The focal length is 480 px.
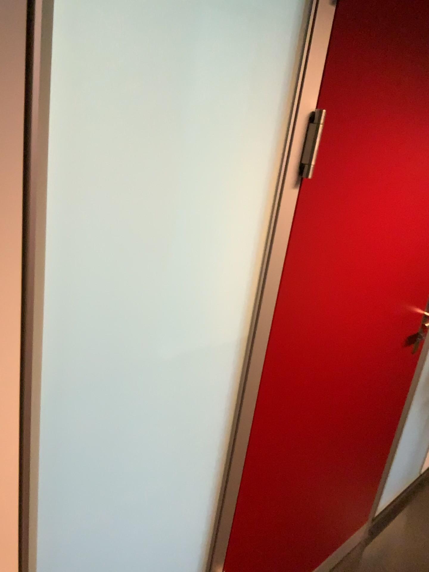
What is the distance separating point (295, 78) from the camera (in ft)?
2.68

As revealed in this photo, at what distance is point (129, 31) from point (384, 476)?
1.95 m

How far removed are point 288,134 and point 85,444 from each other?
63 centimetres

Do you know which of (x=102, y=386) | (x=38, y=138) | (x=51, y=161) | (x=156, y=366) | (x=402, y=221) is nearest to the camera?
(x=38, y=138)

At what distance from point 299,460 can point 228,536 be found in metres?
0.29

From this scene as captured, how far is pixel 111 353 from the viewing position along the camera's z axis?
744 millimetres

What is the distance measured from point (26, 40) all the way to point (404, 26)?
2.68 ft

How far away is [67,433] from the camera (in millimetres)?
733

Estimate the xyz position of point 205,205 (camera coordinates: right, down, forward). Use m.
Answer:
(-0.01, -0.12, 0.78)

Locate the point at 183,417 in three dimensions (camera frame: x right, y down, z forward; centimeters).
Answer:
(-6, 27, 92)

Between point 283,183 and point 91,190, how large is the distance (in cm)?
39

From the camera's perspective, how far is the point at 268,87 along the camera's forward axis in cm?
79

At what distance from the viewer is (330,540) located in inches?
69.6

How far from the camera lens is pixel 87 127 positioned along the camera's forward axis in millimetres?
593

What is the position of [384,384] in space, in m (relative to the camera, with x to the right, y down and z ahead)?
(0.58, 0.36, 1.63)

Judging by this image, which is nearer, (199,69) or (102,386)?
(199,69)

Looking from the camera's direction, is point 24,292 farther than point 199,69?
No

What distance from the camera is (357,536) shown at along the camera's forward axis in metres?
1.95

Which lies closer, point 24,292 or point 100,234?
point 24,292

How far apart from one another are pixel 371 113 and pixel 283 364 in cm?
58

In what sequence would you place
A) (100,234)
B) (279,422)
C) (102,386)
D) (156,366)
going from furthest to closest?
(279,422)
(156,366)
(102,386)
(100,234)

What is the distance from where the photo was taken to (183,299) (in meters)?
0.82

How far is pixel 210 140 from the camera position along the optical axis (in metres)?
0.74
